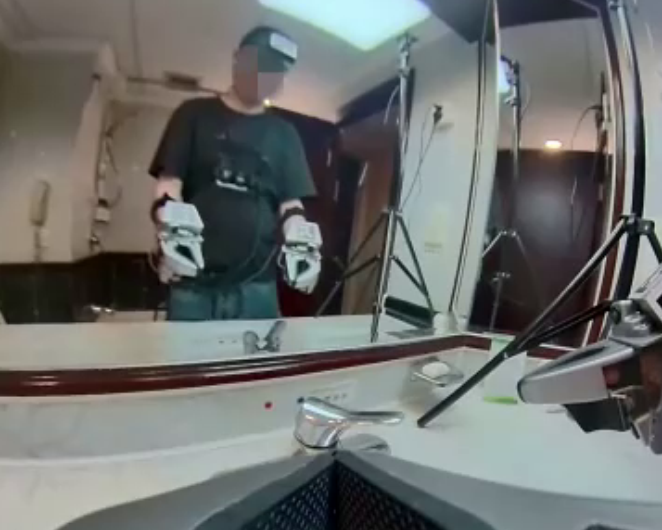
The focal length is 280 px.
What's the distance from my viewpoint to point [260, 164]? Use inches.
~35.5 in
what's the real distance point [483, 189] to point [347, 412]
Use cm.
~92.7 cm
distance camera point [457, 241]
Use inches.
~38.6 in
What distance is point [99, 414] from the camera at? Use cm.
~25.0 cm
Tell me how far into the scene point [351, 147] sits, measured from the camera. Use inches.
~72.6 in
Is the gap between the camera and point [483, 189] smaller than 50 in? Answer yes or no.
yes
